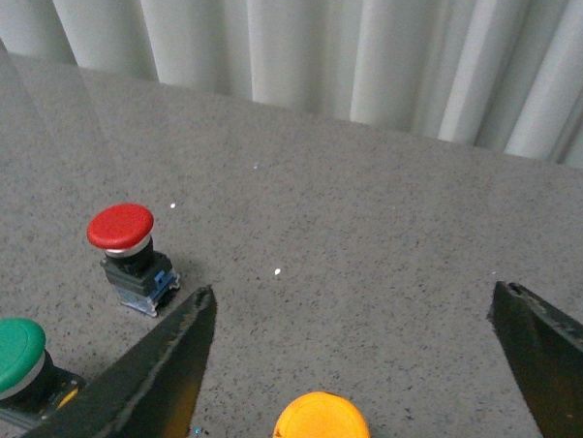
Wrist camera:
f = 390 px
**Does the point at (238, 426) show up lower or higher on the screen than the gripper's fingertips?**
lower

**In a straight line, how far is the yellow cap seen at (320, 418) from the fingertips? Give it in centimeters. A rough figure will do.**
around 8 cm

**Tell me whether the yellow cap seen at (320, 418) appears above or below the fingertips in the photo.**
below

